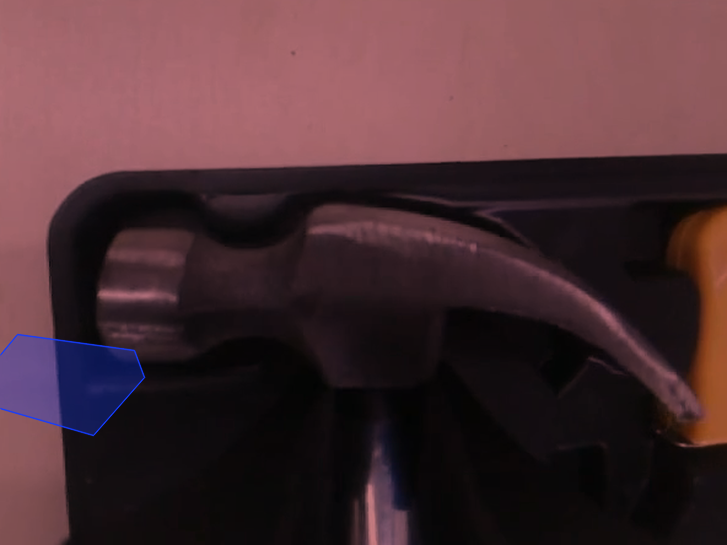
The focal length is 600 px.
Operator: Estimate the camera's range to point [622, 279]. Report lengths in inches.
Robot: 5.6
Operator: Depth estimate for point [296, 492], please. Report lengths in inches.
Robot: 2.9
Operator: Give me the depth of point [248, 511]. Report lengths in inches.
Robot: 2.6
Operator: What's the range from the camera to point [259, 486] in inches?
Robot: 2.8
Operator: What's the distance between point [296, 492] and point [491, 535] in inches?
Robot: 0.9
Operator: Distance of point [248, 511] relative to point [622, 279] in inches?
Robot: 4.3
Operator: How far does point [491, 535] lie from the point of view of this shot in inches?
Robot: 2.5
